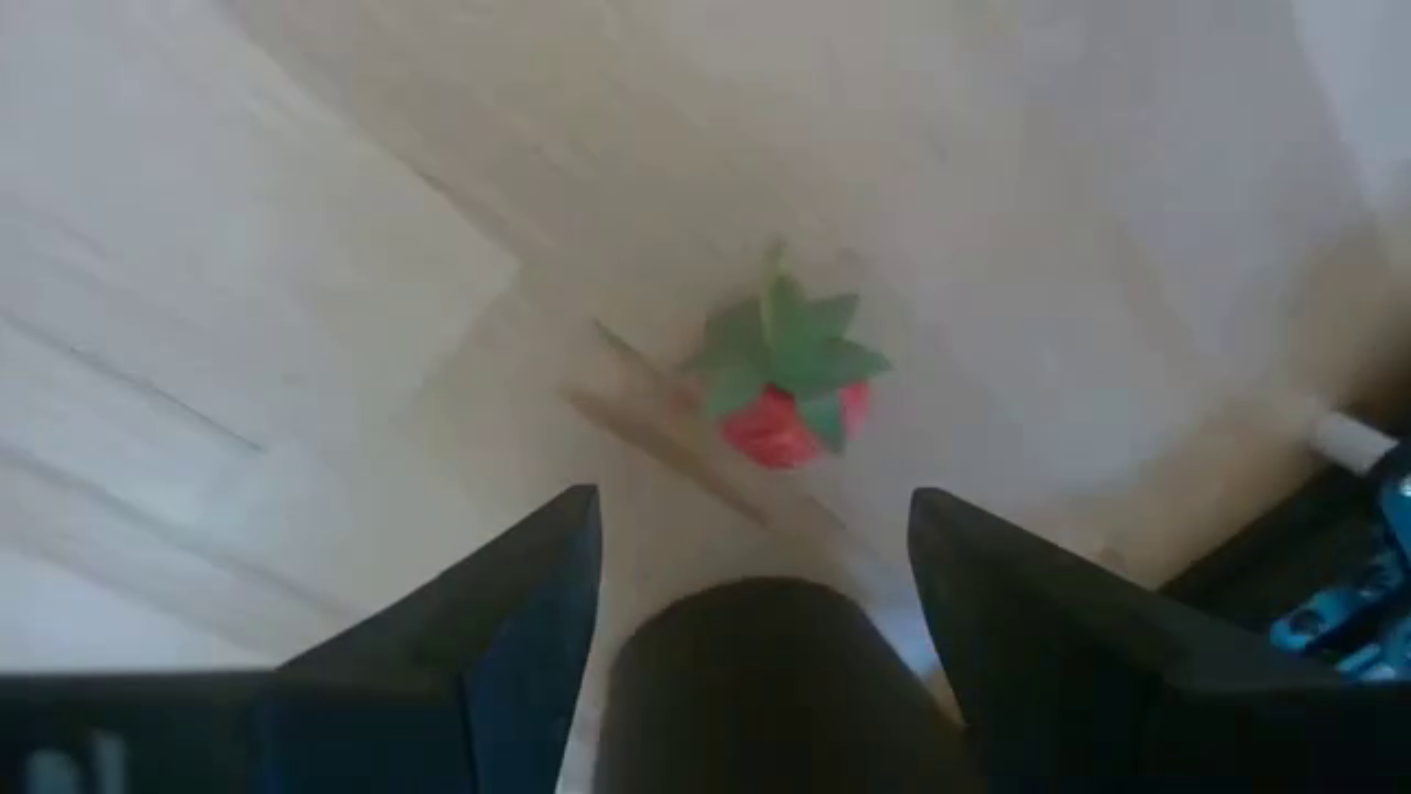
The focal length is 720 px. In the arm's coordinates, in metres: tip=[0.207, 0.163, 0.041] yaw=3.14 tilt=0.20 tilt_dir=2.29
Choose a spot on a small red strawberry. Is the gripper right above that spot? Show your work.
Small red strawberry: pixel (781, 365)
Where the gripper would land: (731, 391)
Gap right in the image ~ 0.010 m
Gap up in the image ~ 0.005 m
Image right, in the arm's axes = (cos(yaw), sin(yaw)) = (cos(3.14), sin(3.14)) = (-1.000, 0.002)
Image up, in the arm's axes = (-sin(yaw), cos(yaw)) = (-0.002, -1.000)
Move = gap right * image right + gap up * image up = 0.010 * (-1.000, 0.002) + 0.005 * (-0.002, -1.000) = (-0.010, -0.005) m
New position = tip + move = (0.207, 0.163) + (-0.010, -0.005) = (0.197, 0.158) m
Distance to move = sqrt((-0.010)**2 + (-0.005)**2) = 0.011 m
Lined up (within 0.02 m)? 0.011 < 0.02, so yes
